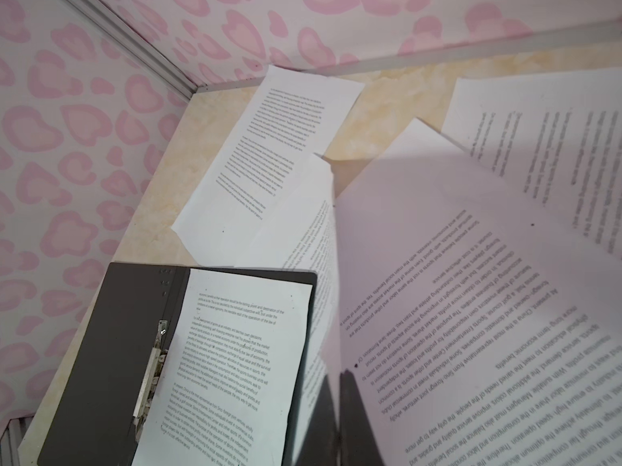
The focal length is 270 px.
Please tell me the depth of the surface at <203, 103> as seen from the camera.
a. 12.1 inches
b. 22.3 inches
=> b
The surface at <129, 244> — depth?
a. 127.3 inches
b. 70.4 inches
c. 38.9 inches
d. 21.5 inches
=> d
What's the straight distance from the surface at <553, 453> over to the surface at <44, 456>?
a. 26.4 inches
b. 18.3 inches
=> a
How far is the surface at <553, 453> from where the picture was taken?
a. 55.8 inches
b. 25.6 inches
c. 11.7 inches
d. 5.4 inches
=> d
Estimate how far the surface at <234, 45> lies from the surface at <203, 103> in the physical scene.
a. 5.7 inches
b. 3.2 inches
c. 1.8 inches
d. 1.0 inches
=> a
